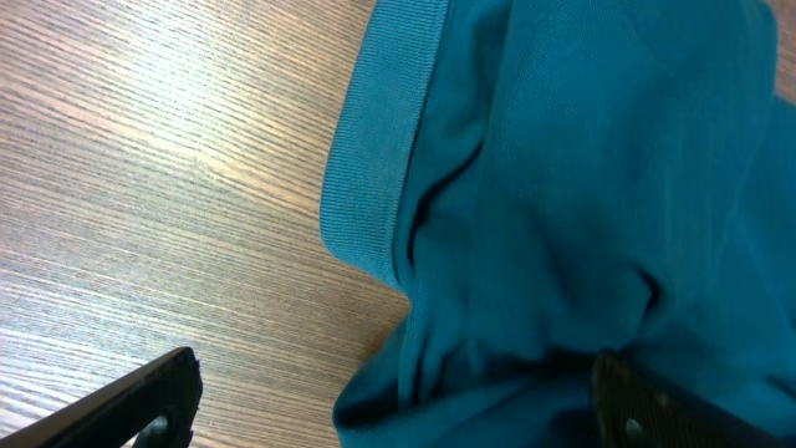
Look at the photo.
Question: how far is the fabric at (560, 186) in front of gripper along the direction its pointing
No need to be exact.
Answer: roughly 7 centimeters

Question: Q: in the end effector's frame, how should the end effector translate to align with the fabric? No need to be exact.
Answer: right: 6 centimeters / up: 2 centimeters

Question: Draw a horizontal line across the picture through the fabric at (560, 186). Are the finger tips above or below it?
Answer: below

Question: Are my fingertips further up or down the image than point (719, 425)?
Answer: up

